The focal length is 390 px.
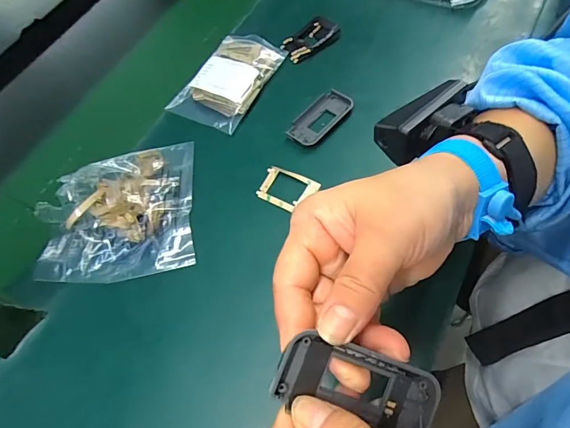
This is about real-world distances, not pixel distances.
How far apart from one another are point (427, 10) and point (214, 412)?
499 mm

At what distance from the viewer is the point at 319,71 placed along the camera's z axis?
45.0 centimetres

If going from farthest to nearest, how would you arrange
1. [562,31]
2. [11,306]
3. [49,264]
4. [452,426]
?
[452,426] > [49,264] > [11,306] > [562,31]

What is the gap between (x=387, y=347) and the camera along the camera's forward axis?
17.9 cm

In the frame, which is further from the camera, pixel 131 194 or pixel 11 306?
pixel 131 194

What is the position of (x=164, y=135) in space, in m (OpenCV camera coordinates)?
(-0.132, -0.086, 0.434)

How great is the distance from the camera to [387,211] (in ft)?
0.59

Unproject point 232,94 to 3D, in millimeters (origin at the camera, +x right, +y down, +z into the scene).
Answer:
(-57, -132, 433)

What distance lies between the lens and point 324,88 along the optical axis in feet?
1.41

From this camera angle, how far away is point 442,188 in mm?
192

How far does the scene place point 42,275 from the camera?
0.36 m

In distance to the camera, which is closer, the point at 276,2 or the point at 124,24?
the point at 276,2

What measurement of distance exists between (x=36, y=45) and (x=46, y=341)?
1.730 ft

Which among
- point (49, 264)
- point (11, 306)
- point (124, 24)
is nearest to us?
point (11, 306)

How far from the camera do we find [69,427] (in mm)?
306

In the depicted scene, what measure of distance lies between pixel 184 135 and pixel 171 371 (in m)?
0.24

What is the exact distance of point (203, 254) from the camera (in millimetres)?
351

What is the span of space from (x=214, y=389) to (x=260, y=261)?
10.9 centimetres

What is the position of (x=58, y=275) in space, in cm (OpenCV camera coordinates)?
(-20.3, 5.5, 36.0)

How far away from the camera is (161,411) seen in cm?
29.5

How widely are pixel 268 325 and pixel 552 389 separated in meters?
0.24

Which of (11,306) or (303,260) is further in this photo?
(11,306)

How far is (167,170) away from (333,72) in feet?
0.71
